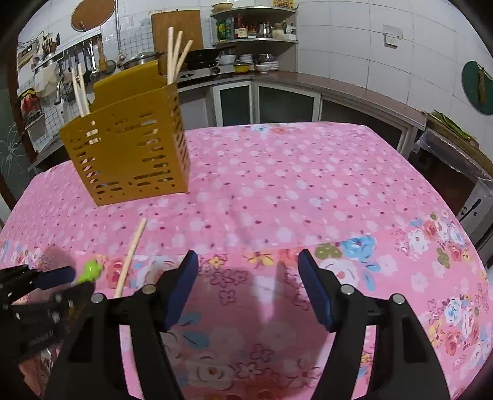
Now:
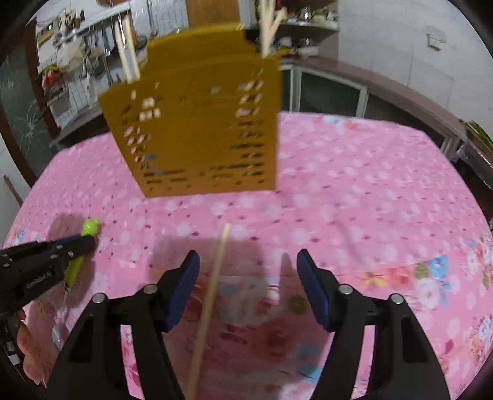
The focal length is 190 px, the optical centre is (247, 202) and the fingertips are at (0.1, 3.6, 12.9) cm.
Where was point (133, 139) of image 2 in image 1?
[84, 160]
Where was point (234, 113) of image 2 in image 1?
[145, 134]
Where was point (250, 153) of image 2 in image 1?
[158, 163]
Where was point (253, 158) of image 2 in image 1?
[162, 167]
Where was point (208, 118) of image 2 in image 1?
[128, 141]
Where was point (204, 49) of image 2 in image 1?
[132, 85]
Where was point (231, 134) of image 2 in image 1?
[145, 150]
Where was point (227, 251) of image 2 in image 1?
[142, 237]
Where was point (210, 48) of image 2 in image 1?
[136, 83]
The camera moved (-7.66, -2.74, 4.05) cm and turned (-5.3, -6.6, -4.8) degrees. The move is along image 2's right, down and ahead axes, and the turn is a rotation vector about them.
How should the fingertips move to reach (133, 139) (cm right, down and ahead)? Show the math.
Match in image 1: (84, 160)
Lens distortion: too large to triangulate
Estimated depth ≈ 14.5 cm
Right of the camera ≈ -10.4 cm
Down from the camera ≈ -5.8 cm
From the fingertips = (right, down, depth) − fingertips = (-10.4, -5.8, 14.5) − (0.1, 3.6, 12.9) = (-10.5, -9.4, 1.6) cm
If I closed now, would that point be between the fingertips? no
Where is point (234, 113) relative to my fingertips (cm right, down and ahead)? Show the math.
Match in image 1: (145, 134)
Lens distortion: too large to triangulate
Estimated depth ≈ 13.4 cm
Right of the camera ≈ -1.0 cm
Down from the camera ≈ -6.8 cm
From the fingertips = (right, down, depth) − fingertips = (-1.0, -6.8, 13.4) − (0.1, 3.6, 12.9) = (-1.1, -10.4, 0.5) cm
If I closed now, would that point be between the fingertips? no
